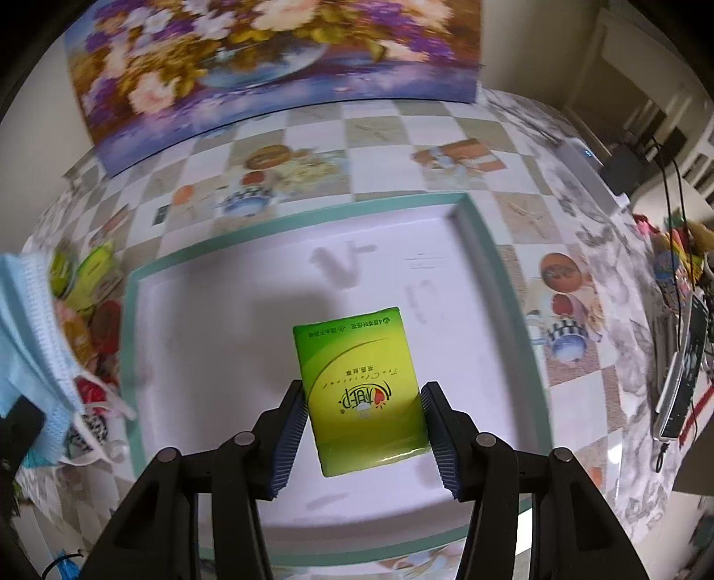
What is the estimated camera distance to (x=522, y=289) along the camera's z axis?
0.194m

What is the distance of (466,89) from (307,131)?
22.3 centimetres

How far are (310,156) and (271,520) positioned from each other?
1.036ft

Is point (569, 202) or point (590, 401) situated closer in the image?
point (590, 401)

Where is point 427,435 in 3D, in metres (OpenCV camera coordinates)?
(0.026, 0.048, 0.098)

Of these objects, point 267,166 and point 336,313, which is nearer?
point 336,313

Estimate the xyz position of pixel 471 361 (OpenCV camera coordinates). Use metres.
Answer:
(0.075, 0.032, 0.176)

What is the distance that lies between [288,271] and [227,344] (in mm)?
71

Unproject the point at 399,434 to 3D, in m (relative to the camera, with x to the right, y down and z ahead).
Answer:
(0.014, 0.046, 0.097)

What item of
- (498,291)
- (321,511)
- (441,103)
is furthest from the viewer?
(441,103)

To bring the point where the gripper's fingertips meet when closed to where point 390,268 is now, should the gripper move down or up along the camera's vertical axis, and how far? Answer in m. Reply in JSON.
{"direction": "up", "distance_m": 0.070}

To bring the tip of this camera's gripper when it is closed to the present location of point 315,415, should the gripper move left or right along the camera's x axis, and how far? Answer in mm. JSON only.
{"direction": "left", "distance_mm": 19}

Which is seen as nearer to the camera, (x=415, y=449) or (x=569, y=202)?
(x=415, y=449)

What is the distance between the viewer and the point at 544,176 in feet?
0.765

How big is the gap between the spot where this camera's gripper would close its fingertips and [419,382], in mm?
58

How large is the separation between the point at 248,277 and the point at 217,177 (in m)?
0.142

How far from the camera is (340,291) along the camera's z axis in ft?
0.633

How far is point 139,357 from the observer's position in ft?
0.568

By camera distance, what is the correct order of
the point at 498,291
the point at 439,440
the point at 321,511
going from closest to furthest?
the point at 439,440
the point at 321,511
the point at 498,291

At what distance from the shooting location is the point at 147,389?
17.0cm

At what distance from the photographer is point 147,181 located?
0.823ft

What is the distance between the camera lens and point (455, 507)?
0.147 m

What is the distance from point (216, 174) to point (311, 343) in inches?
9.92

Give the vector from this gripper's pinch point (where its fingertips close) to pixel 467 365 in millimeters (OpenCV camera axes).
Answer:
(71, -1, 46)

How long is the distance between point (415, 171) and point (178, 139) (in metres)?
0.334

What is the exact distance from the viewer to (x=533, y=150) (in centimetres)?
24.7

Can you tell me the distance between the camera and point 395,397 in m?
0.101
